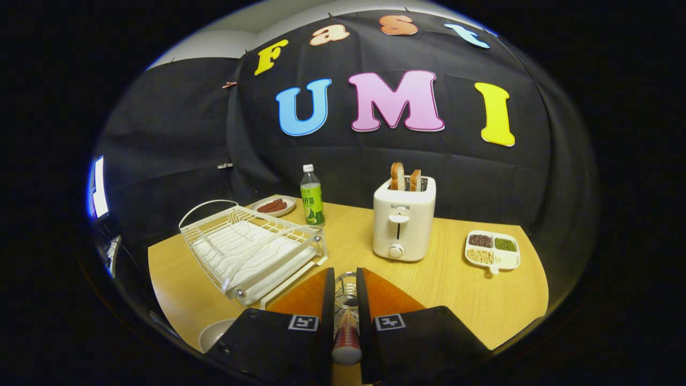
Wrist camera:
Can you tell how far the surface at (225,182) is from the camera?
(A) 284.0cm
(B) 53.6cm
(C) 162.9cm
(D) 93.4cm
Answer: D
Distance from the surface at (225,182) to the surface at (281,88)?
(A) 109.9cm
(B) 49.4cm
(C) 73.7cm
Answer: C
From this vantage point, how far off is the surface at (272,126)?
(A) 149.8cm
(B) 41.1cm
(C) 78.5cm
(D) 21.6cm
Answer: C
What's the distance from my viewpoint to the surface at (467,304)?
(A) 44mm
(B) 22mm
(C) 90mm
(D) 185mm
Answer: D
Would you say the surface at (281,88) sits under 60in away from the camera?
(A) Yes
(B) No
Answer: A
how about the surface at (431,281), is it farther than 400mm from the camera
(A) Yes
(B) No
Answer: B
